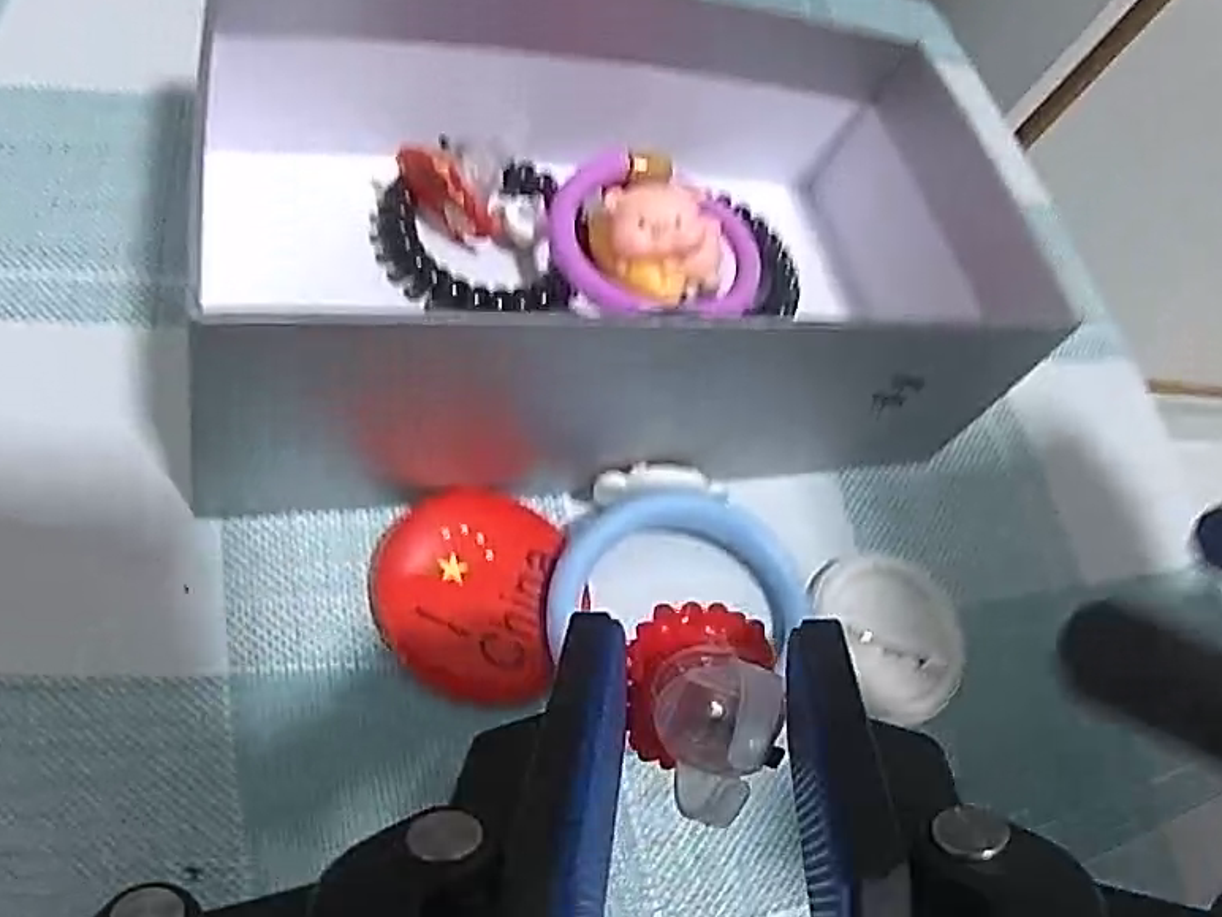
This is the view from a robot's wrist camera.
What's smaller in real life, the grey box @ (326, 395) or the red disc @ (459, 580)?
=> The red disc
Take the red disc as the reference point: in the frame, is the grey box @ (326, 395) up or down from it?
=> Up
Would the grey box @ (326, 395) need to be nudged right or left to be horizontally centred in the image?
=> Right
